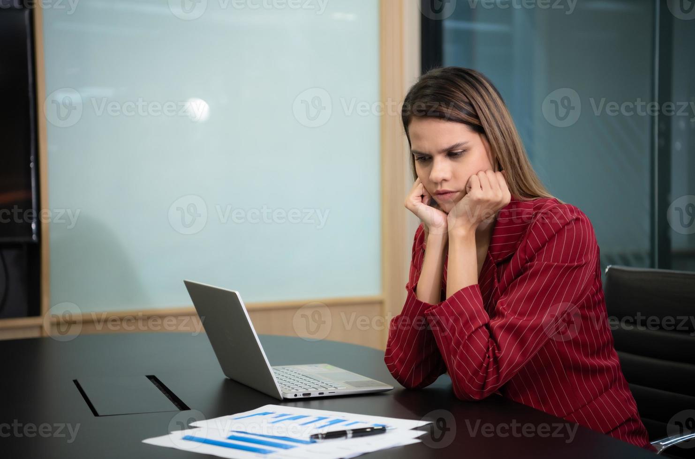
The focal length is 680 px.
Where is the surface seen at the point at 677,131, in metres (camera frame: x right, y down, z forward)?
(1.37, -0.40, 2.82)

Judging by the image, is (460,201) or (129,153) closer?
(460,201)

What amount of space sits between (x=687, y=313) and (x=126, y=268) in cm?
256

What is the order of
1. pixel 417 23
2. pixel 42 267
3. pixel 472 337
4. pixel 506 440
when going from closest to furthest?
1. pixel 506 440
2. pixel 472 337
3. pixel 42 267
4. pixel 417 23

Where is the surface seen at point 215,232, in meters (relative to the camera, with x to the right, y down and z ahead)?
(-0.68, 0.02, 3.50)

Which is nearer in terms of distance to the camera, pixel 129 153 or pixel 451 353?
pixel 451 353

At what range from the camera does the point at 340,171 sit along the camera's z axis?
379 centimetres

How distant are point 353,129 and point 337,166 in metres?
0.23

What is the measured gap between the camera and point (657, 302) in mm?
1610

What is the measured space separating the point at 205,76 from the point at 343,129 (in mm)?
808

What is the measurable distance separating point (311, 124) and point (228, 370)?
7.63 feet

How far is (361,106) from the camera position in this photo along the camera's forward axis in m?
3.84

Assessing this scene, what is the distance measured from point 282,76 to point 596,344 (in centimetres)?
258

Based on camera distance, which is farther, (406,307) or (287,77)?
(287,77)

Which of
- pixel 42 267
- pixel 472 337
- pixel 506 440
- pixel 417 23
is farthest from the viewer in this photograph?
pixel 417 23

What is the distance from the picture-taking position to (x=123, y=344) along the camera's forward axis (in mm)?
2127

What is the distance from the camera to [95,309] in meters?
3.26

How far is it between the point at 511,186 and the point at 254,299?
2254mm

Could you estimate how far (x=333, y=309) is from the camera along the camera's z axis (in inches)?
149

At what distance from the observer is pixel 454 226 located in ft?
5.10

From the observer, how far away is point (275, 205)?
3.63m

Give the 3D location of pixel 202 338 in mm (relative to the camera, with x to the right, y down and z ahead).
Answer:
(-465, 351, 2182)

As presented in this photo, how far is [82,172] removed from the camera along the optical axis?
322 centimetres
